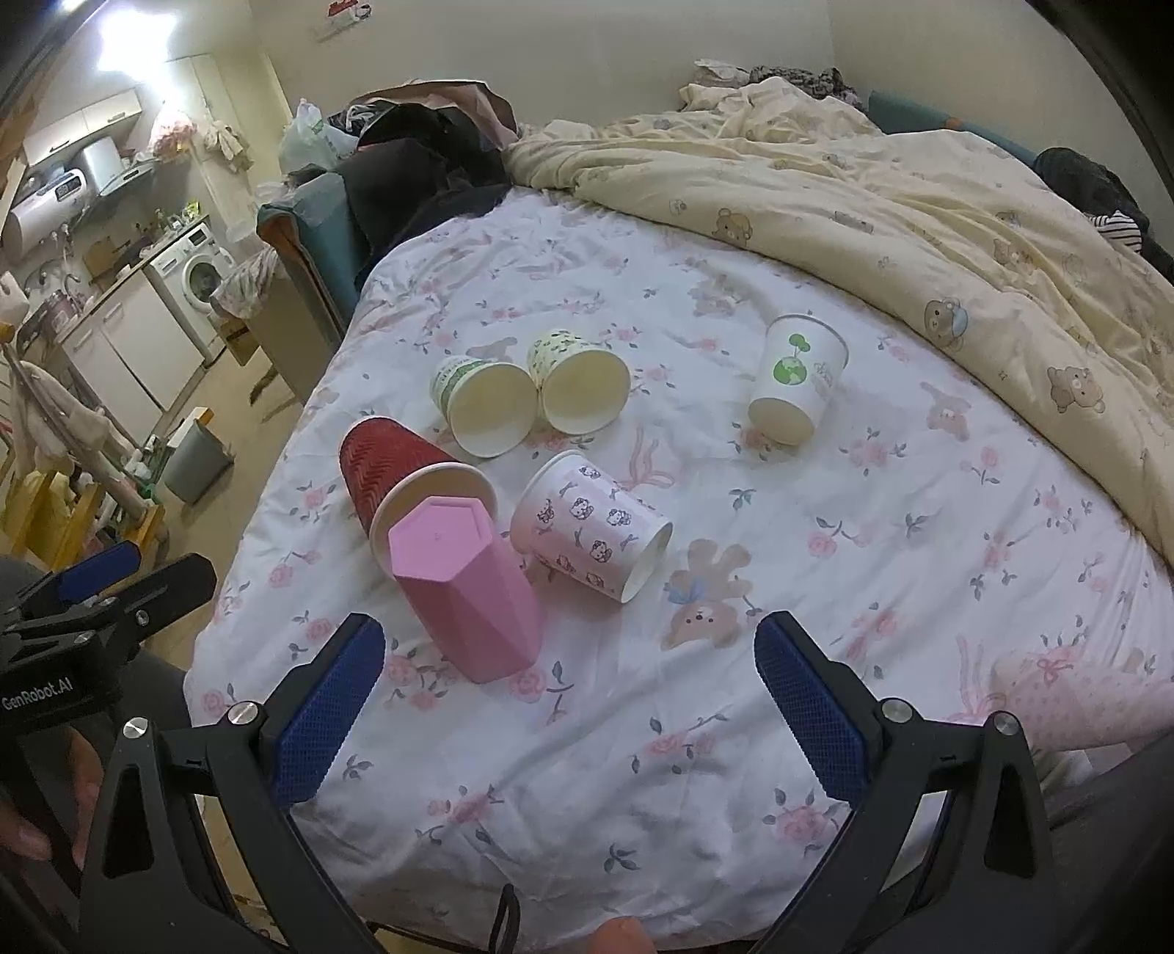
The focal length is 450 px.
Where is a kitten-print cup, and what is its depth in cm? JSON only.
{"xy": [580, 525], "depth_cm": 23.4}
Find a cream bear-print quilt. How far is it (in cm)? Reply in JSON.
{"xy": [633, 773], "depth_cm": 18.2}
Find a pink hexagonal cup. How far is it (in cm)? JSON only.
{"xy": [467, 588], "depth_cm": 18.6}
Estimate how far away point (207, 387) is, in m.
1.820
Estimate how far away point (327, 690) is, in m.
0.079
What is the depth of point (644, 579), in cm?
26.0
